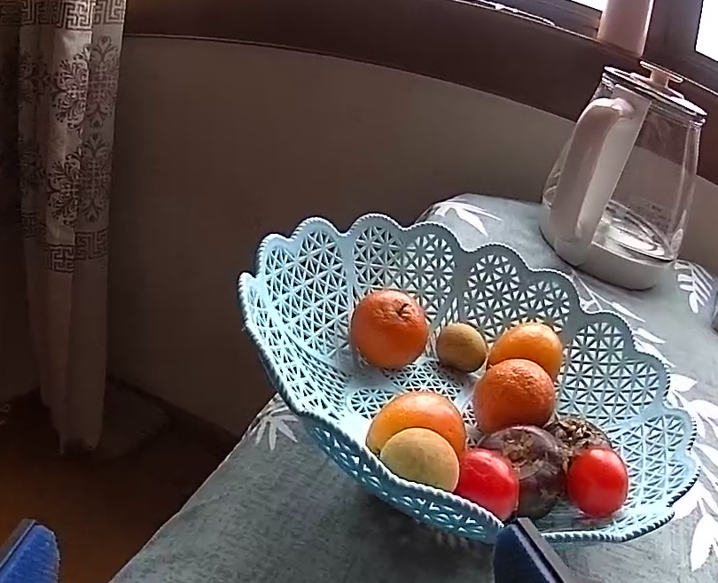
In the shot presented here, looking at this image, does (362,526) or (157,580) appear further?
(362,526)

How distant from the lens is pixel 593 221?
464mm

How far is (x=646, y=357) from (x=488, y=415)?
4.17 inches

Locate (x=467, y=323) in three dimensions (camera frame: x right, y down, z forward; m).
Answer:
(0.065, 0.018, 0.320)

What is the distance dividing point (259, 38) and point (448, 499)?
0.768 metres

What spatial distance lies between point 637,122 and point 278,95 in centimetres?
52.1

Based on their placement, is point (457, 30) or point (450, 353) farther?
point (457, 30)

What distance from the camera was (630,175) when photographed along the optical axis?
1.506ft

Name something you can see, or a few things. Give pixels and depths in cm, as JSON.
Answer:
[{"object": "small green kiwi-like fruit", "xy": [461, 347], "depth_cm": 28.9}, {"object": "light blue lattice basket", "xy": [623, 361], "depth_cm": 27.7}, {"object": "pale yellow-green fruit", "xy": [421, 460], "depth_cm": 16.7}]

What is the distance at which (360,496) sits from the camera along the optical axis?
204 millimetres

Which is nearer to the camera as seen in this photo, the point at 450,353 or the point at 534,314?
the point at 450,353

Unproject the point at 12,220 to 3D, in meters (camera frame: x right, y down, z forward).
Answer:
(-0.632, -0.156, 0.864)

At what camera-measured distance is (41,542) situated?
8.7 cm

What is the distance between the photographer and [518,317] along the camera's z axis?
1.049ft

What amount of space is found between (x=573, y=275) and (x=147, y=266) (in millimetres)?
772

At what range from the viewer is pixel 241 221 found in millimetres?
873

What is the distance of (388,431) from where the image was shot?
19.7 centimetres

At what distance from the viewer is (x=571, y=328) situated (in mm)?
305
